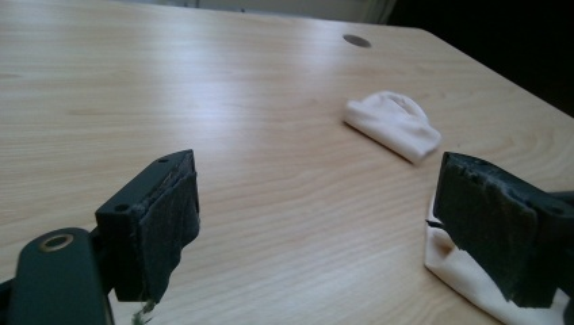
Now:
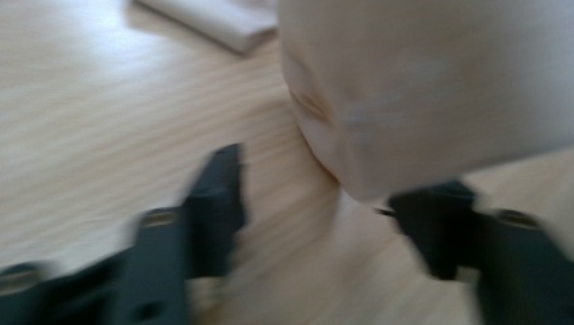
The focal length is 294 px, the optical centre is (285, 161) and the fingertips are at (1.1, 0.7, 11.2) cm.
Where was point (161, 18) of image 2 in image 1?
[362, 136]
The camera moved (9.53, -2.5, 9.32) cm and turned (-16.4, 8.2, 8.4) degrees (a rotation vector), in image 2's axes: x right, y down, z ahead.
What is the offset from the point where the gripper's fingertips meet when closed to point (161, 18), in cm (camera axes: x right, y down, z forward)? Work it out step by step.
Match in image 1: (362, 136)
Lens distortion: small
Without the rotation = (362, 136) rotated by (16.4, -8.2, -8.4) degrees = (311, 40)
Disparity in x = 311 - 161 = 150 px
Pixels from centre = 311 - 285 = 26 px
Depth = (focal length * move right - pixels from centre * move ahead) / disparity = (294 * 9.53 - 26 * 9.32) / 150 = (2801.82 - 242.32) / 150 = 2559.5 / 150 = 17.1 cm
Right of the camera = (x - centre x) * depth / focal length = (161 - 285) * 17.1 / 294 = -7.2 cm
Down from the camera = (y - centre y) * depth / focal length = (18 - 161) * 17.1 / 294 = -8.3 cm
Offset = (right, down, depth) - fingertips = (-7.2, -8.3, 17.1) - (1.1, 0.7, 11.2) = (-8.3, -9.0, 5.9) cm
Would the fingertips close on that exact spot? no
